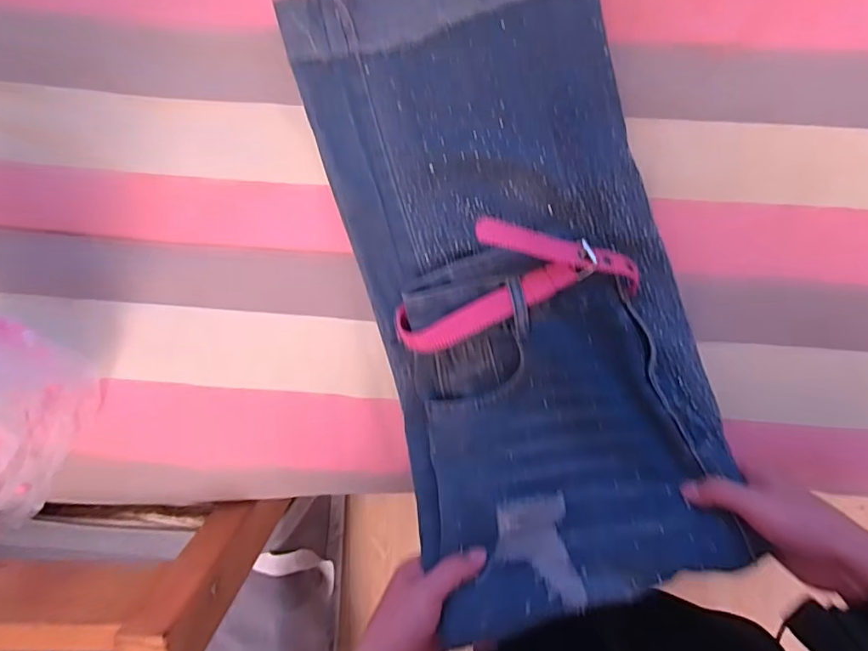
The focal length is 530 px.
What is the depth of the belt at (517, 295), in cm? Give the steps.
Endpoints: (396, 334), (633, 261)
Real size ≈ 23.7 cm
Size in pixels = √((633 - 396)² + (334 - 261)²) = 248 px
Depth = focal length · real size / size in pixels = 530 · 23.7 / 248 = 50.6 cm
